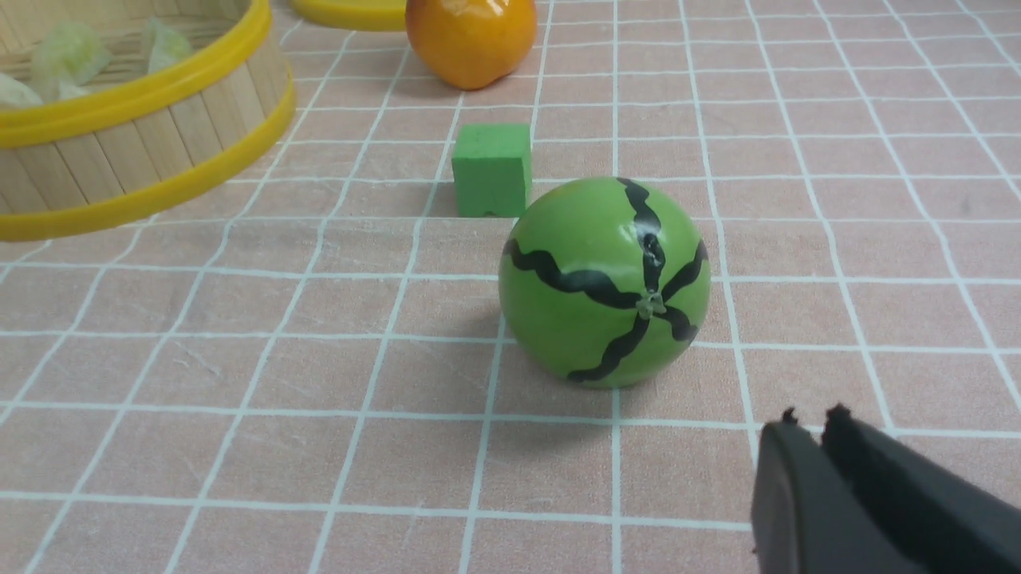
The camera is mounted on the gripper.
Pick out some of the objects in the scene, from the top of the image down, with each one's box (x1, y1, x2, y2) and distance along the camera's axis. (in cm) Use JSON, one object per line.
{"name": "yellow-rimmed wooden basket", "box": [0, 0, 296, 242], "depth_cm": 36.0}
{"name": "orange toy pumpkin", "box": [405, 0, 537, 90], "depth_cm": 42.4}
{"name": "pale green toy vegetable", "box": [142, 17, 194, 74], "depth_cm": 42.0}
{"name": "pale green toy vegetable", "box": [31, 22, 112, 101], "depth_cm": 43.2}
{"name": "green cube", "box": [451, 124, 532, 218], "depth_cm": 33.7}
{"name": "green toy watermelon", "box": [499, 177, 711, 388], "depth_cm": 22.8}

